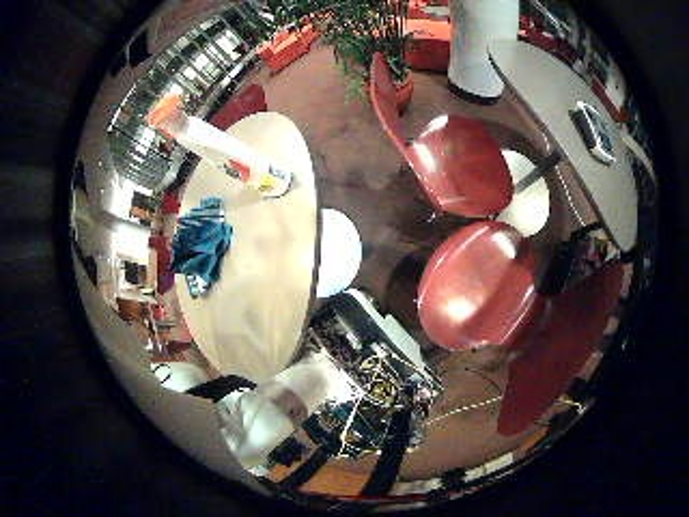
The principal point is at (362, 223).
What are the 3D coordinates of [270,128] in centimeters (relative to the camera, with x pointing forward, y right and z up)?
(38.6, -27.0, 24.9)

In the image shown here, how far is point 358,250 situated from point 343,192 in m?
0.435

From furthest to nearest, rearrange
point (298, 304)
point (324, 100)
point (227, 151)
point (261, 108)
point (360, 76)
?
point (324, 100) > point (360, 76) > point (261, 108) > point (298, 304) > point (227, 151)

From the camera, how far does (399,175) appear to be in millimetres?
1083

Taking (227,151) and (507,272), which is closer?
(227,151)

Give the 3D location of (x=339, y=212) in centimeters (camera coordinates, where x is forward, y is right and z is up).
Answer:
(113.3, -18.3, 2.6)

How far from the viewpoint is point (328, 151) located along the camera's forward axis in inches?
50.77

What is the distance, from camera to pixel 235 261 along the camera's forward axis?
311mm

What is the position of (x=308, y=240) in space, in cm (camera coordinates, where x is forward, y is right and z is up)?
(26.7, -9.6, -4.2)

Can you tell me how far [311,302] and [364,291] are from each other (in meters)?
0.761

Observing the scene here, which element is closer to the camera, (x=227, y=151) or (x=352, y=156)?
(x=227, y=151)

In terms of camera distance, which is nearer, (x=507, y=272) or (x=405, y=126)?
(x=507, y=272)

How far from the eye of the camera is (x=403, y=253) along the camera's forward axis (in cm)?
96.5

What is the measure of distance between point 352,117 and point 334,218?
93.8 centimetres

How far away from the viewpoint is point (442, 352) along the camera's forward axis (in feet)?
2.517

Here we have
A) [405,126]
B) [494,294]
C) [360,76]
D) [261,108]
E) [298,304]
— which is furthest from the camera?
[405,126]

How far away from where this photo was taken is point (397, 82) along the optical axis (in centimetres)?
88.4

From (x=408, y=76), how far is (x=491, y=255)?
1.210 meters

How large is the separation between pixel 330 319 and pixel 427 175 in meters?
0.755

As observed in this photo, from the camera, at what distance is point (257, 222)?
31.4 centimetres

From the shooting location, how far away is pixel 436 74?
1.229 meters

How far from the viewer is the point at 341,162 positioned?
1.229 meters

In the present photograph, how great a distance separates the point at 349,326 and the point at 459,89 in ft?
5.927
